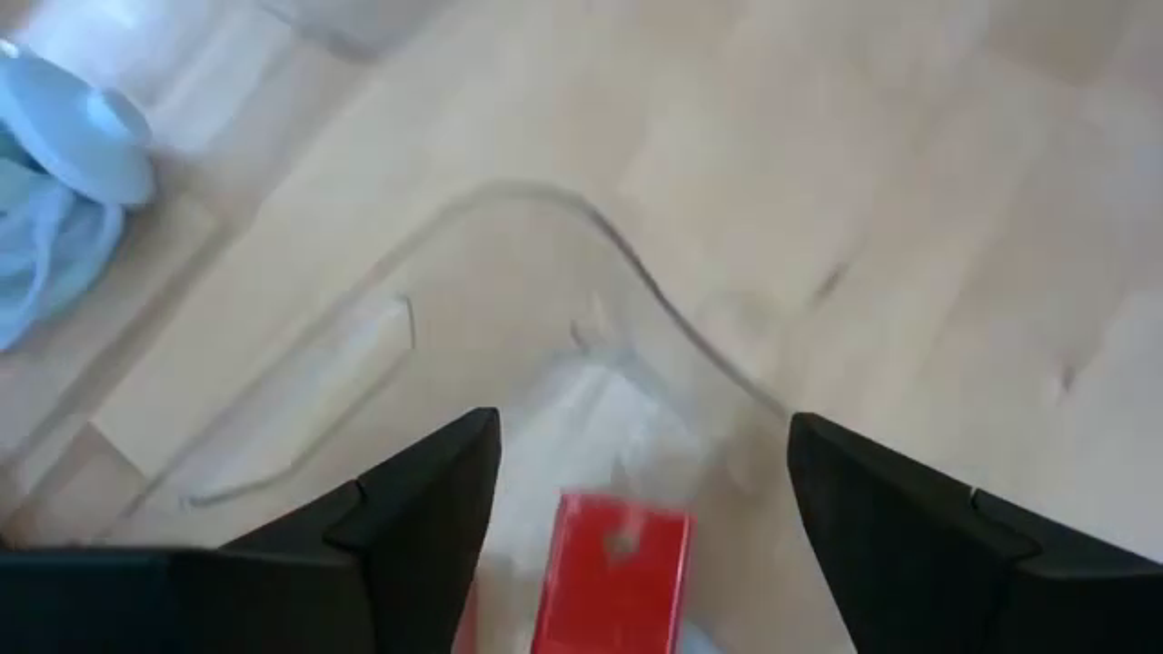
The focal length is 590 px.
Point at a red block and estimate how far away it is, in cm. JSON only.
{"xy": [615, 573], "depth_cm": 18.3}
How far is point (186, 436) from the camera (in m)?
0.257
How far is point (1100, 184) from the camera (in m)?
0.230
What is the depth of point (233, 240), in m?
0.280
